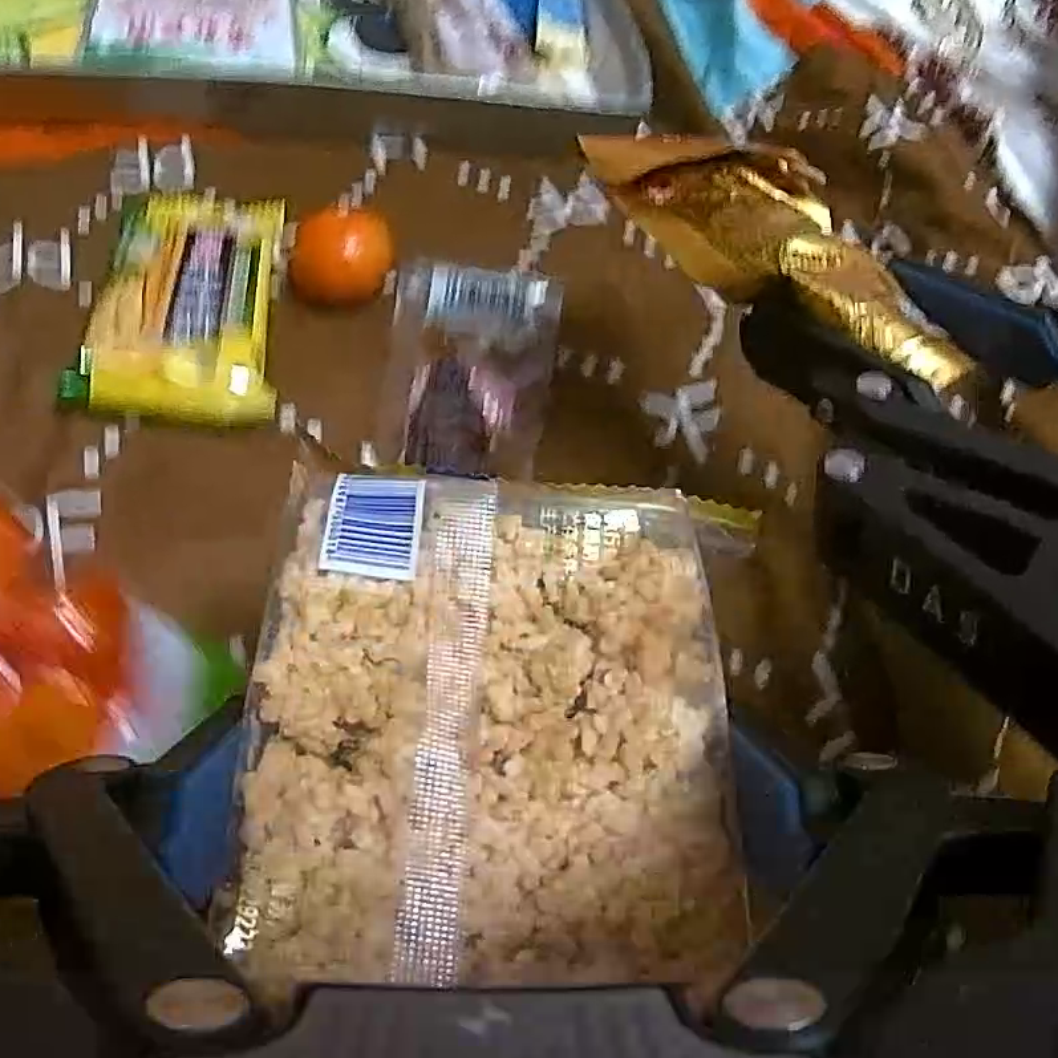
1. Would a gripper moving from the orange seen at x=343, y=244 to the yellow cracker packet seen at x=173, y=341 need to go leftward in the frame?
yes
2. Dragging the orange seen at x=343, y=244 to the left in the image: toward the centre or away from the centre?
away from the centre
